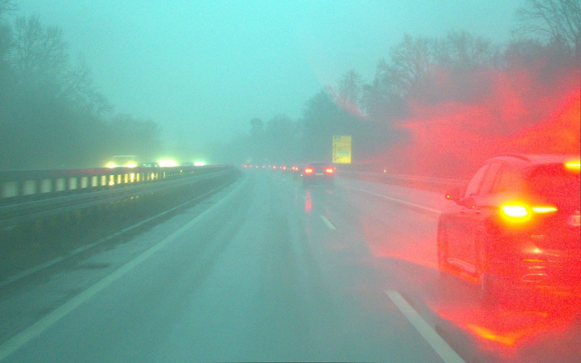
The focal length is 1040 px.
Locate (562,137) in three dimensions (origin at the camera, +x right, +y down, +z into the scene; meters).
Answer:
(2.34, -0.34, 8.86)

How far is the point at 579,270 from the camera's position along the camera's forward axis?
29.0 feet

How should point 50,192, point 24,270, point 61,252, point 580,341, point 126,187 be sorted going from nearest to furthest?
point 580,341 < point 24,270 < point 61,252 < point 50,192 < point 126,187

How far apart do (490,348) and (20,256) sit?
23.9 feet

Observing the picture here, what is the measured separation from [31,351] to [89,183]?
14.8m

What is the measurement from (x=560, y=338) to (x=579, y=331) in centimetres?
20

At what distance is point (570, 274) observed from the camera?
29.1 ft

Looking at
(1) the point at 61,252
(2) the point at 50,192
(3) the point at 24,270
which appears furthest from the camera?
(2) the point at 50,192

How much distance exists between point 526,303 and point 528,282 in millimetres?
293

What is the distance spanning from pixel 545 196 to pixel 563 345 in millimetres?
1314

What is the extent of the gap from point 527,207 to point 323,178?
53.6 meters

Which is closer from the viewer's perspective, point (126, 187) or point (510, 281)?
point (510, 281)

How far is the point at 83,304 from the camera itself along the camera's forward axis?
11053 mm

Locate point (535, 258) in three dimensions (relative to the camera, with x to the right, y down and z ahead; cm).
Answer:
(212, 69, 890)

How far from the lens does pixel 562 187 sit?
8.86m

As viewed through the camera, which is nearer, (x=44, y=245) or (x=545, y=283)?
(x=545, y=283)

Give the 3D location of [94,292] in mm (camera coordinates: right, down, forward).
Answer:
(-2229, 1315, 11925)

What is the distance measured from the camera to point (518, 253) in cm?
899

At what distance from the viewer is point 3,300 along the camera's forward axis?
11.2 meters

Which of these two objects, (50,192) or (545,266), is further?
(50,192)

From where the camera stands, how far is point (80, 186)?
21.9 m

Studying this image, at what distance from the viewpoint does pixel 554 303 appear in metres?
8.82

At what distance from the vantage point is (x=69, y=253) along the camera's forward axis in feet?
52.0
